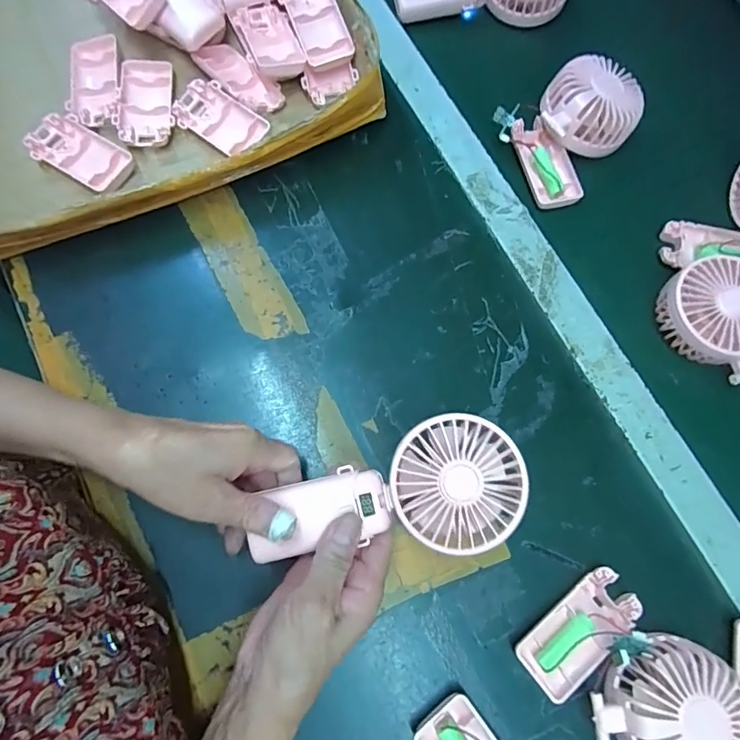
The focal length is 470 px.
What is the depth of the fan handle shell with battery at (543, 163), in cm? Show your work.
Opposite edges: (522, 118), (559, 208)
Real size ≈ 9.2 cm
Size in pixels = √((559 - 522)² + (208 - 118)²) = 97 px
Distance = focal length × real size / size in pixels = 470 × 9.2 / 97 = 44.6 cm
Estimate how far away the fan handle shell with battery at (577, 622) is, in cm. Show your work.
Opposite edges: (540, 687), (634, 593)
Real size ≈ 9.5 cm
Size in pixels = √((634 - 540)² + (687 - 593)²) = 133 px
Distance = focal length × real size / size in pixels = 470 × 9.5 / 133 = 33.6 cm
